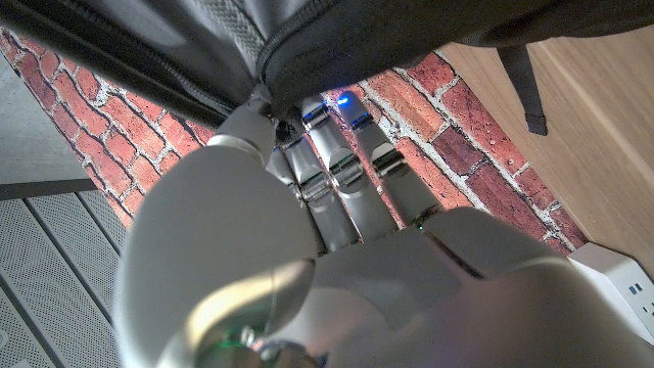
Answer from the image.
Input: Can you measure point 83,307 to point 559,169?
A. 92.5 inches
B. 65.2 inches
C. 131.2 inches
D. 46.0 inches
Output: B
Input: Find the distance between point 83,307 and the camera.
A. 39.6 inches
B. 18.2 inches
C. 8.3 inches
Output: A
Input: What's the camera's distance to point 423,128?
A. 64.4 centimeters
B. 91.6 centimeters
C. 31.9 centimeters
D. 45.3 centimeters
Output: D
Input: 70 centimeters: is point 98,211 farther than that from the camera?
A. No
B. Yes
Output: B
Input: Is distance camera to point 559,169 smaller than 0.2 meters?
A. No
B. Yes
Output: A
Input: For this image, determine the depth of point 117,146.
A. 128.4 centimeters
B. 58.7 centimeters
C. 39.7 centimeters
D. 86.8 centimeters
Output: B
